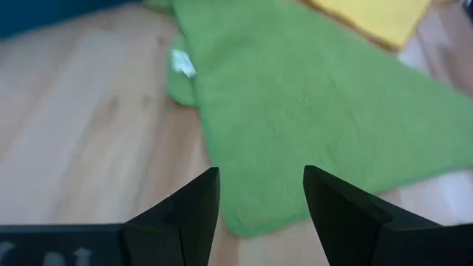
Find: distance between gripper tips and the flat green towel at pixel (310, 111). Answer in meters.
Roughly 0.138 metres.
